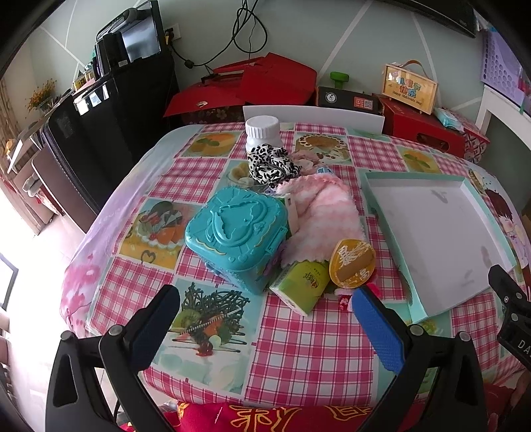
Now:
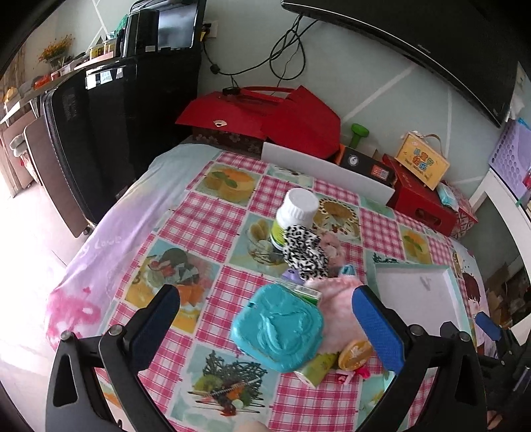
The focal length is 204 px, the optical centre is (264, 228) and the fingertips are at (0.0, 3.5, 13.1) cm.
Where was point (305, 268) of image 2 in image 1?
[272, 178]
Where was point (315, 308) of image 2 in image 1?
[274, 200]
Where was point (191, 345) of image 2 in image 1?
[172, 281]
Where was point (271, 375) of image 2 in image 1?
[254, 304]
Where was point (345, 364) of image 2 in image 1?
[338, 275]
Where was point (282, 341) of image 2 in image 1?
[229, 230]
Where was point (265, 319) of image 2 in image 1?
[214, 213]
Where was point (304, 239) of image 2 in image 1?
[268, 153]
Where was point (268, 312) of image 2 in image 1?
[218, 207]
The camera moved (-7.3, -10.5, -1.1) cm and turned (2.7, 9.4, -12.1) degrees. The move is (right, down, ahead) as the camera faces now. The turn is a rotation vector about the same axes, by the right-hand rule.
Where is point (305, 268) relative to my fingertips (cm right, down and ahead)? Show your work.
In image 1: (272, 178)
Lens distortion: small
Without the rotation = (272, 178) rotated by (-2.7, -9.4, 12.1) degrees = (248, 187)
Parallax in y = 187 - 268 = -81 px
Pixels from centre = 187 - 228 = -41 px
Depth = (focal length × move down - pixels from centre × move ahead) / parallax = (204 × (-10.5) - (-41) × (-1.1)) / (-81) = (-2142 - 45.1) / (-81) = -2187.1 / (-81) = 27.0 cm
Right of the camera ≈ 5.5 cm
Down from the camera ≈ 5.5 cm
Offset = (right, down, depth) - fingertips = (5.5, 5.5, 27.0) - (0.0, 3.5, 13.1) = (5.5, 2.0, 13.9) cm
Between the fingers? no
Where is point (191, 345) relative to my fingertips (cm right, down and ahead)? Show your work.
In image 1: (172, 281)
Lens distortion: large, but it has little effect on this depth
Without the rotation = (172, 281) rotated by (-2.7, -9.4, 12.1) degrees = (115, 271)
Parallax in x = 115 - 191 = -76 px
Pixels from centre = 115 - 264 = -149 px
Depth = (focal length × move right - pixels from centre × move ahead) / parallax = (204 × (-7.3) - (-149) × (-1.1)) / (-76) = (-1489.2 - 163.9) / (-76) = -1653.1 / (-76) = 21.8 cm
Right of the camera ≈ -9.3 cm
Down from the camera ≈ 15.0 cm
Offset = (right, down, depth) - fingertips = (-9.3, 15.0, 21.8) - (0.0, 3.5, 13.1) = (-9.3, 11.5, 8.7) cm
Between the fingers? no
